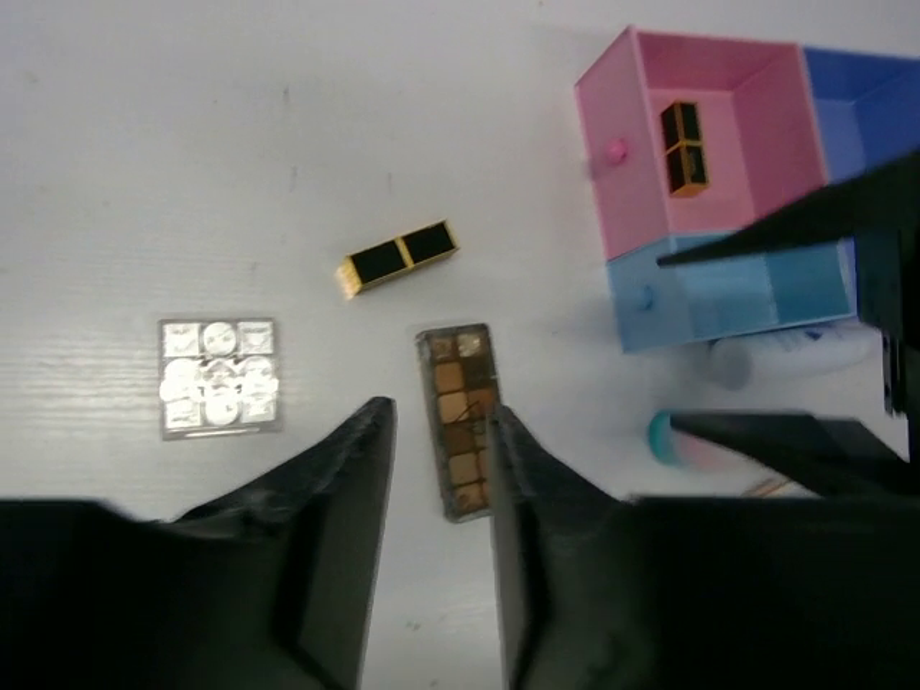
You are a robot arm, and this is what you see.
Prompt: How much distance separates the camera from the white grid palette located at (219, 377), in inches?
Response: 13.2 in

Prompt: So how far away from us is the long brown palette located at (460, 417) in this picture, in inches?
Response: 15.1 in

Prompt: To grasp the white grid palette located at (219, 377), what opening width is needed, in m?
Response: 0.065 m

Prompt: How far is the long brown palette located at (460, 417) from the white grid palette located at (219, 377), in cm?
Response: 15.5 cm

